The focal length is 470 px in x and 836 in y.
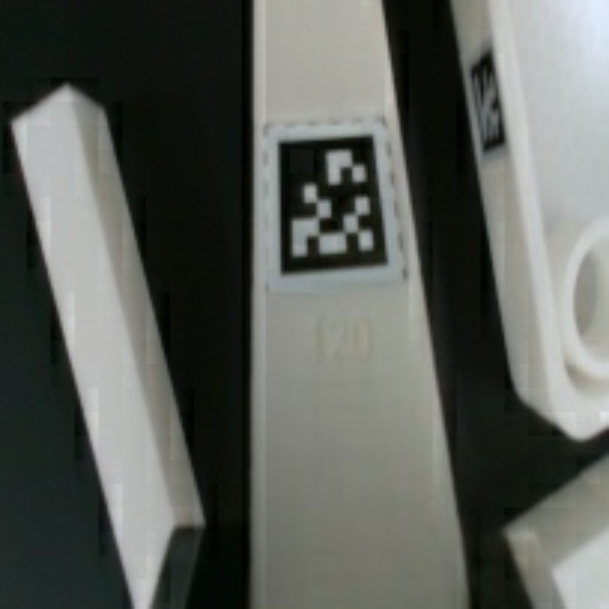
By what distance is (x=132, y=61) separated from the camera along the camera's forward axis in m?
0.187

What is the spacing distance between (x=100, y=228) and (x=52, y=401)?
5.7 cm

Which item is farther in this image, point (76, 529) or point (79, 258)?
point (76, 529)

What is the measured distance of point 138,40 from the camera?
7.36 inches

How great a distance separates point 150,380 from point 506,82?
13.9 centimetres

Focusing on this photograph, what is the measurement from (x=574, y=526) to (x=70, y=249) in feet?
0.632

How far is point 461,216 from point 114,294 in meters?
0.132

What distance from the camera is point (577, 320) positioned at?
0.191m

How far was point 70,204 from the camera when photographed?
0.161 metres

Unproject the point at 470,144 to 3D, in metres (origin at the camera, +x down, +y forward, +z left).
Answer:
(-0.036, 0.190, -0.067)

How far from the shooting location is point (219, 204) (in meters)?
0.190

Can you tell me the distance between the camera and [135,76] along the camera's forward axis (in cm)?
18.7

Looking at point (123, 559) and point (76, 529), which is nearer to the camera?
point (123, 559)

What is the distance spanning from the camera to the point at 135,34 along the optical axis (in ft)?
0.613

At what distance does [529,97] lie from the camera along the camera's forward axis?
188 mm

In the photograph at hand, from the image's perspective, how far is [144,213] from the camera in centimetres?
18.9

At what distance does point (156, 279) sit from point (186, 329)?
16mm

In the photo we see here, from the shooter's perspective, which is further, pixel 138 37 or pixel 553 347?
pixel 138 37

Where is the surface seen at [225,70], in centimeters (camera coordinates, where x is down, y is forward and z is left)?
(-5.2, 18.8, 3.1)

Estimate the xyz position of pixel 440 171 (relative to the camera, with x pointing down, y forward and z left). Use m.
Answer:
(-0.030, 0.190, -0.055)

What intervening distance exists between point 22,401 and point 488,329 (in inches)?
7.43
